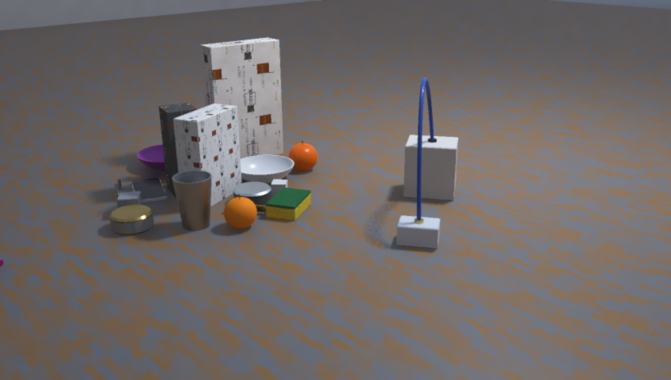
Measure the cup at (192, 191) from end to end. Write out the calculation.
Actual size ≈ 12.6 cm
Opposite edges: (192, 170), (192, 230)
Size in pixels = 230 − 170 = 60 px
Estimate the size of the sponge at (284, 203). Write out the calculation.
Actual size ≈ 8.8 cm
Opposite edges: (268, 201), (308, 206)
Size in pixels = √((308 − 268)² + (206 − 201)²) = 40 px
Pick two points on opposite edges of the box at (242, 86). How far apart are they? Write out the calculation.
Actual size ≈ 29.9 cm
Opposite edges: (239, 40), (248, 156)
Size in pixels = √((248 − 239)² + (156 − 40)²) = 116 px
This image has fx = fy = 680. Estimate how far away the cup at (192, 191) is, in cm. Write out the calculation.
Depth = focal length × actual size ÷ size in pixels = 680 × 12.6 ÷ 60 = 142.8 cm
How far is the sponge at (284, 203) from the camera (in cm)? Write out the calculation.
Depth = focal length × actual size ÷ size in pixels = 680 × 8.8 ÷ 40 = 149.6 cm
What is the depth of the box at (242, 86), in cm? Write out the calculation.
Depth = focal length × actual size ÷ size in pixels = 680 × 29.9 ÷ 116 = 175.3 cm
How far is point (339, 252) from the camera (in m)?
1.285
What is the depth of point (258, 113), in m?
1.777
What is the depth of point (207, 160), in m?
1.469
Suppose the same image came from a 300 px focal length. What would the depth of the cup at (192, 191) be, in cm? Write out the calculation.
Depth = focal length × actual size ÷ size in pixels = 300 × 12.6 ÷ 60 = 63.0 cm
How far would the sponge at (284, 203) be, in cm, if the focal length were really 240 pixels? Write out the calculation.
Depth = focal length × actual size ÷ size in pixels = 240 × 8.8 ÷ 40 = 52.8 cm
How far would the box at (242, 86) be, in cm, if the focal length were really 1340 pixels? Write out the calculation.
Depth = focal length × actual size ÷ size in pixels = 1340 × 29.9 ÷ 116 = 345.4 cm
